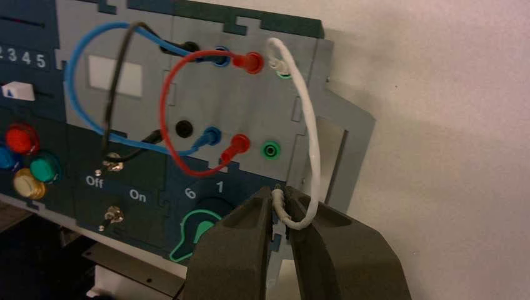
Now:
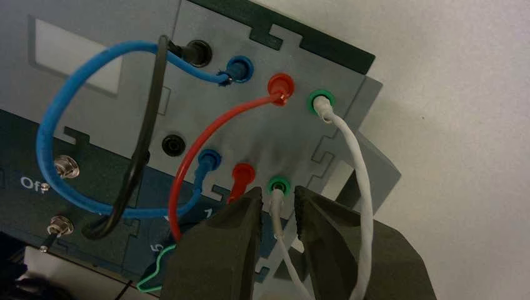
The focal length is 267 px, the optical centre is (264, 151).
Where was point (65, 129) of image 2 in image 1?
[111, 131]
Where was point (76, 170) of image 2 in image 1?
[120, 164]
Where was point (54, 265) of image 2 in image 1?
[116, 281]
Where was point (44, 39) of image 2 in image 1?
[94, 68]
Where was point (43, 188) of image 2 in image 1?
[101, 182]
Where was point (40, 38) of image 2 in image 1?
[92, 68]
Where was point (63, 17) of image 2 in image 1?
[105, 50]
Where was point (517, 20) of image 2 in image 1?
out of view
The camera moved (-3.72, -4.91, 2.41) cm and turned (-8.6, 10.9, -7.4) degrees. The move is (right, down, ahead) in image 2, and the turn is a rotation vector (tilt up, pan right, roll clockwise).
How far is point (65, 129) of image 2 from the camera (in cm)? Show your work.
In image 1: (111, 131)
Lens distortion: small
Corrected for the turn = (111, 131) rotated by (8.6, -10.9, 7.4) degrees = (35, 57)
Shift in y = 57 - 129 = -72 px
Pixels from centre = 57 - 151 = -94 px
Depth = (focal length * move down - pixels from centre * move ahead) / shift = (267 * (-4.91) - (-94) * 2.41) / (-72) = (-1310.97 - (-226.54)) / (-72) = -1084.43 / (-72) = 15.1 cm
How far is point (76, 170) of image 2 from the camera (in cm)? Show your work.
In image 1: (120, 164)
Lens distortion: small
Corrected for the turn = (120, 164) rotated by (8.6, -10.9, 7.4) degrees = (46, 98)
Shift in y = 98 - 170 = -72 px
Pixels from centre = 98 - 151 = -53 px
Depth = (focal length * move down - pixels from centre * move ahead) / shift = (267 * (-4.91) - (-53) * 2.41) / (-72) = (-1310.97 - (-127.73)) / (-72) = -1183.24 / (-72) = 16.4 cm
